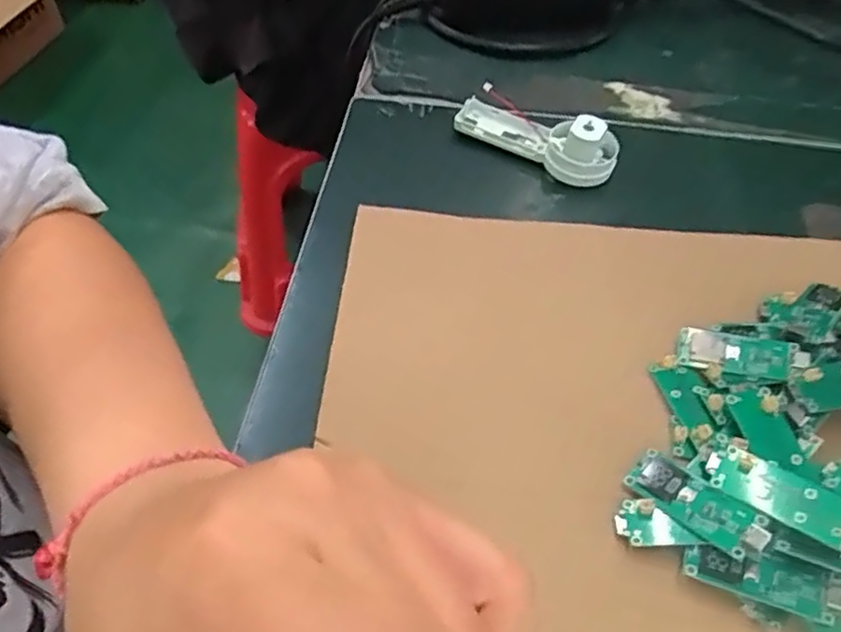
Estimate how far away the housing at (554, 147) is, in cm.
39.0
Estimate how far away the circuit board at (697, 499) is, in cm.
25.2
